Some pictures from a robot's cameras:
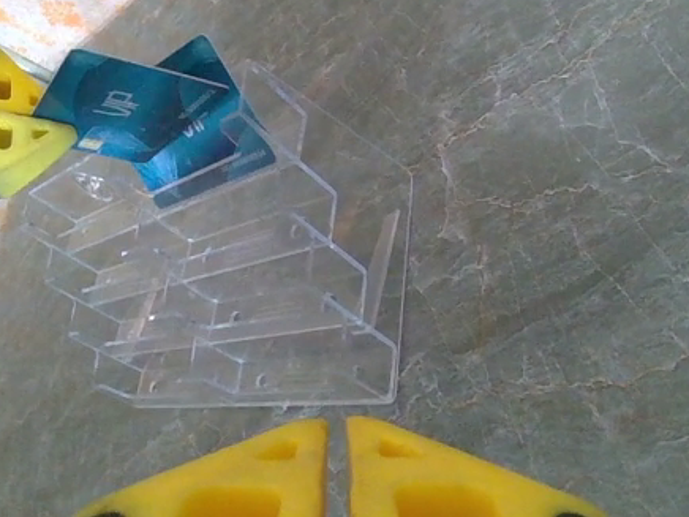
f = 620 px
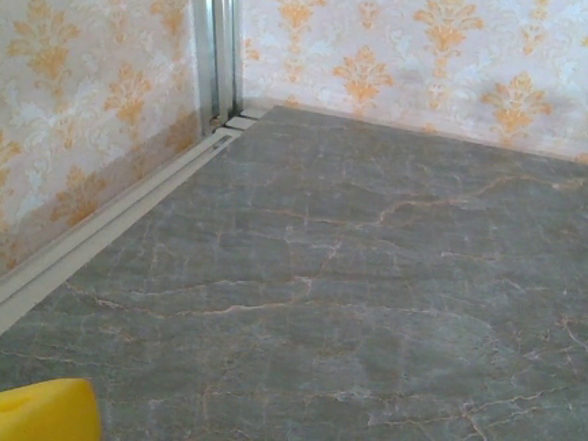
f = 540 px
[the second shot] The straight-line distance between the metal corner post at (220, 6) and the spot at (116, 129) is 6.3 in.
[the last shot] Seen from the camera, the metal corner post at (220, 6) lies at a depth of 19.9 in.
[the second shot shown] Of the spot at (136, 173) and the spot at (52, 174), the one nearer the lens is the spot at (52, 174).
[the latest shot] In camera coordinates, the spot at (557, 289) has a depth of 11.9 in.
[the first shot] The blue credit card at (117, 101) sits 8.5 in from the camera.
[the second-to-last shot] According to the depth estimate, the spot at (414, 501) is 2.9 in from the camera.
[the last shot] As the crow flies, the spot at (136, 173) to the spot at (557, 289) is 14.1 in.
